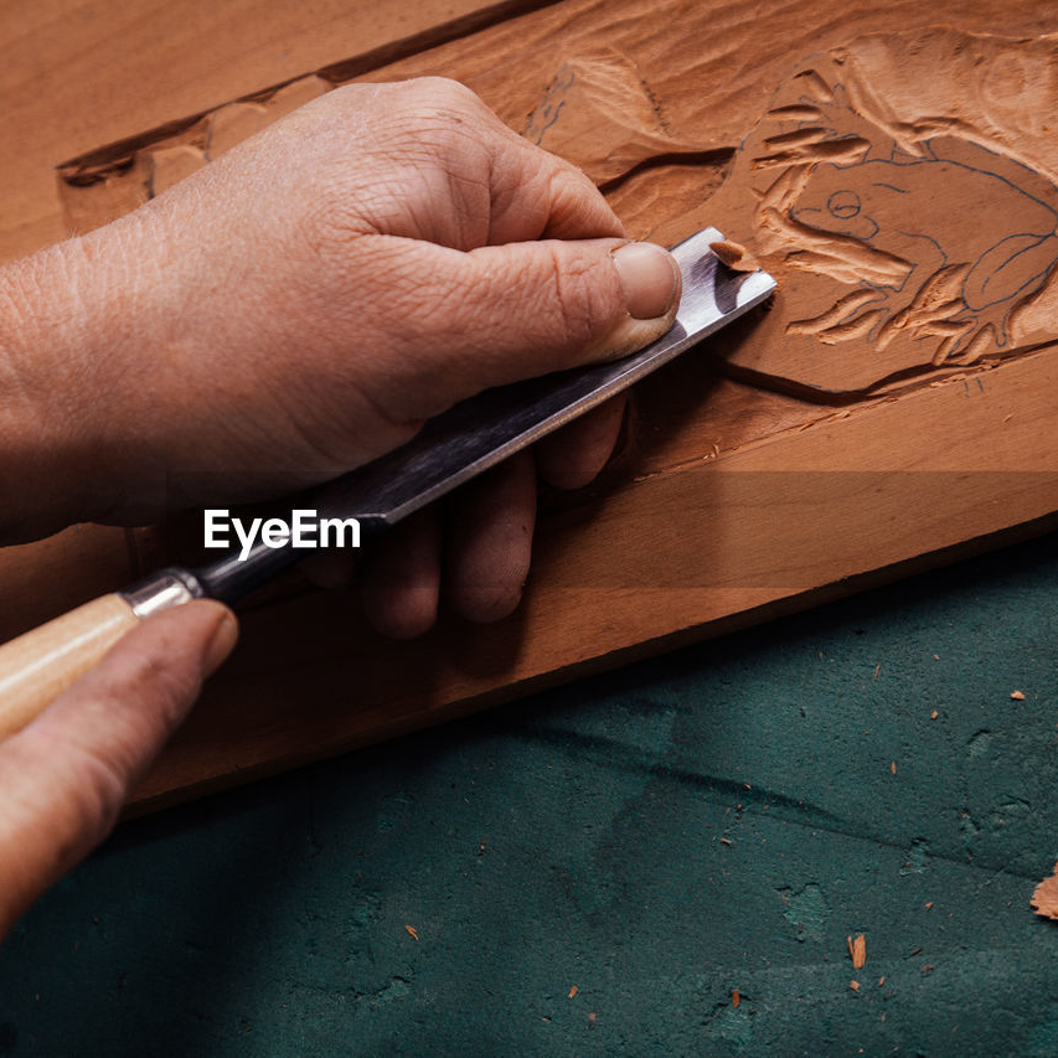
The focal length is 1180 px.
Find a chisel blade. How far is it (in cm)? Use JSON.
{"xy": [540, 400], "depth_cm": 30.6}
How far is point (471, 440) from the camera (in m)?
0.303
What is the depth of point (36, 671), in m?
0.247
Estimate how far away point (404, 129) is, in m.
0.297
